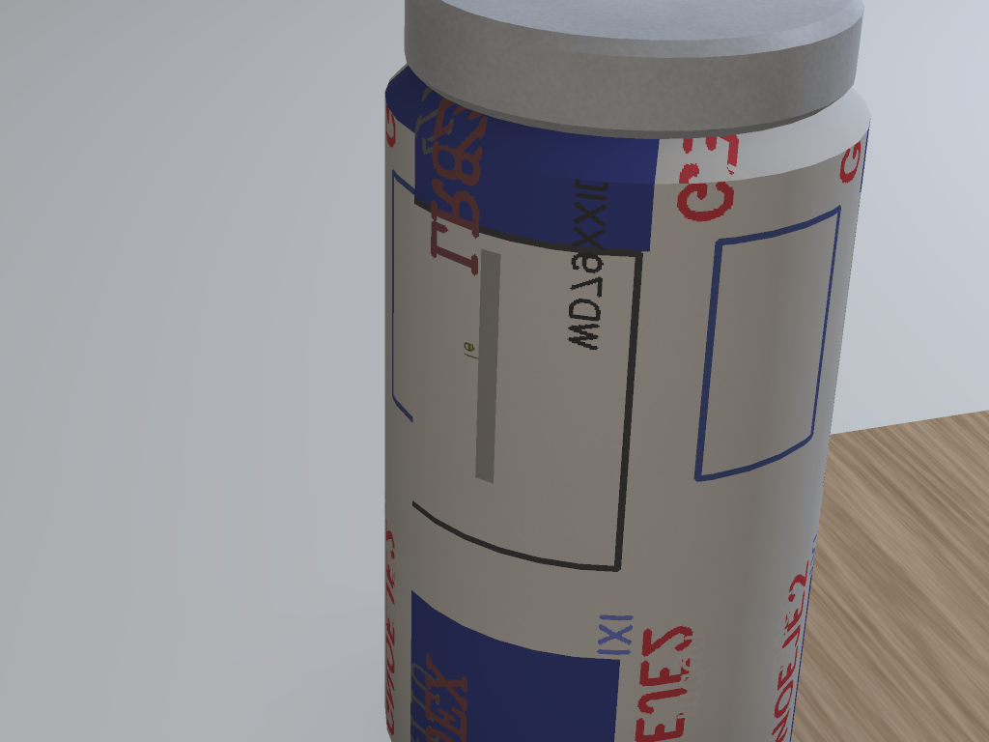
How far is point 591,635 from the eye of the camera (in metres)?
0.298

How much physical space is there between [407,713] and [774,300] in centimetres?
10.9

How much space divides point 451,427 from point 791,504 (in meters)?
0.059

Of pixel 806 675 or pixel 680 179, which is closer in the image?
pixel 680 179

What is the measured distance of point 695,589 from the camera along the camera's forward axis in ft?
0.971

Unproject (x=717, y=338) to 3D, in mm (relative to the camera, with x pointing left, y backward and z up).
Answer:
(-34, -275, 5)

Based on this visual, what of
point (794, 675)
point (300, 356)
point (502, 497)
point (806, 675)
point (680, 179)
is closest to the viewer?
point (680, 179)

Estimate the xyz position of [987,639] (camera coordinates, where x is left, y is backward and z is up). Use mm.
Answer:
(-107, -389, -58)

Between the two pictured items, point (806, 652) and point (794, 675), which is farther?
point (806, 652)

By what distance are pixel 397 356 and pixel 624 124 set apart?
0.209 ft

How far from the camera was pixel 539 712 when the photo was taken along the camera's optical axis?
0.307 meters

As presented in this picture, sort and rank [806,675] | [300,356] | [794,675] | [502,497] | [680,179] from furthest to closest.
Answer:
[300,356], [806,675], [794,675], [502,497], [680,179]

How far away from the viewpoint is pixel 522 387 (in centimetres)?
28.1

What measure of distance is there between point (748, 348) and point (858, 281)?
11.58 inches

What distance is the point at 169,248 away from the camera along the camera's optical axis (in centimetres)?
57.0

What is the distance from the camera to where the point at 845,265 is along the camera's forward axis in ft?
0.957

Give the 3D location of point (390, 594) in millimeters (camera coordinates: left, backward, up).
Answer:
(19, -329, -41)

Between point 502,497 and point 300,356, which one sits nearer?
point 502,497

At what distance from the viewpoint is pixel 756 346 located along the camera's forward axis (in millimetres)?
279

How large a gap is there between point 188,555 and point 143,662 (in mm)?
42

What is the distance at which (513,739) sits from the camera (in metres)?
0.311

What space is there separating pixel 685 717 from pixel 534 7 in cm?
12.3

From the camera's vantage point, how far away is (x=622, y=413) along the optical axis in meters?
0.278
